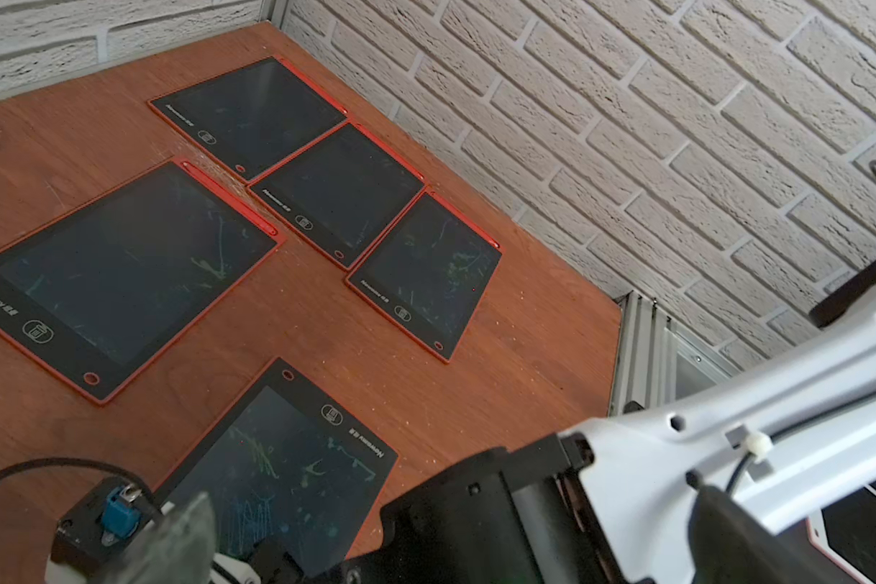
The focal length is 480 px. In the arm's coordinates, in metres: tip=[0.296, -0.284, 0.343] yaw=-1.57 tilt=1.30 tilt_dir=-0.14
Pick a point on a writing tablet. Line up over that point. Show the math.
Writing tablet: pixel (109, 280)
Spot straight below the gripper: below the image
Gap right in the image ≈ -0.170 m
Gap up in the image ≈ 0.233 m
Image right, in the arm's axes = (cos(yaw), sin(yaw)) = (cos(-1.57), sin(-1.57)) = (0.001, -1.000)
Image up, in the arm's axes = (-sin(yaw), cos(yaw)) = (1.000, 0.001)
Move = gap right × image right + gap up × image up = -0.170 × (0.001, -1.000) + 0.233 × (1.000, 0.001) = (0.233, 0.170) m
Target = tip + move = (0.296, -0.284) + (0.233, 0.170) = (0.529, -0.114) m
Length of the move = √(0.233² + 0.170²) = 0.288 m
Lined up before the move (within 0.02 m)? 0.288 ≥ 0.02, so no
